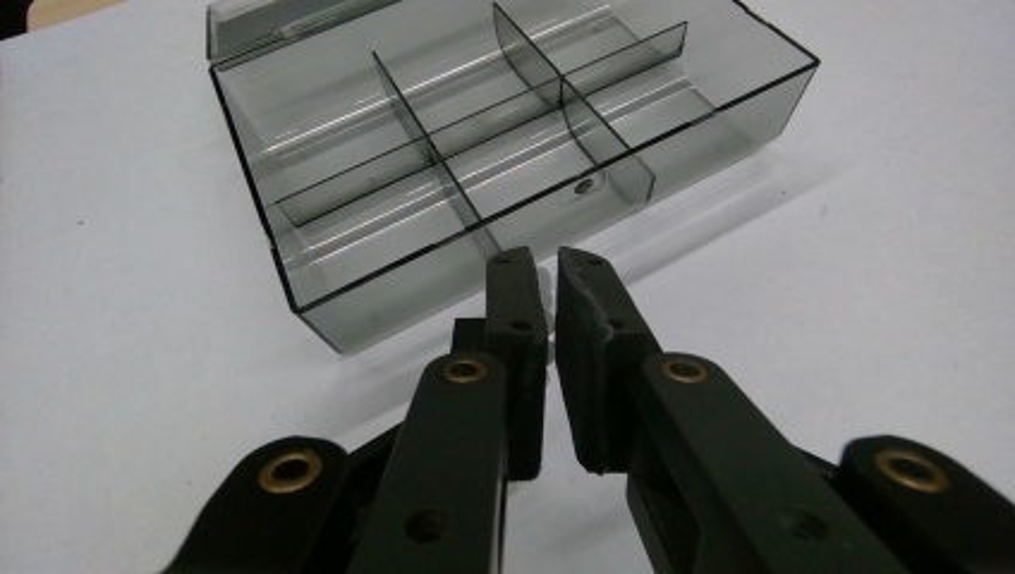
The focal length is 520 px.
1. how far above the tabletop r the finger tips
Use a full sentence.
The tool tip's height over the tabletop is 0.061m.
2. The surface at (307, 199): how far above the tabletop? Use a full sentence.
Measured up from the tabletop, the surface at (307, 199) is at 0.021m.
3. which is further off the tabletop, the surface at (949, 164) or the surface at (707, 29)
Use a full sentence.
Of the surface at (949, 164) and the surface at (707, 29), the surface at (707, 29) is higher.
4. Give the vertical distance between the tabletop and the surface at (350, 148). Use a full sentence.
Relative to the tabletop, the height of the surface at (350, 148) is 0.000m.
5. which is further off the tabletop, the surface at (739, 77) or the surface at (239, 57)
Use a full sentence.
Of the surface at (739, 77) and the surface at (239, 57), the surface at (239, 57) is higher.
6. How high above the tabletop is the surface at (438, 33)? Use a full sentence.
The surface at (438, 33) is 0.017m above the tabletop.
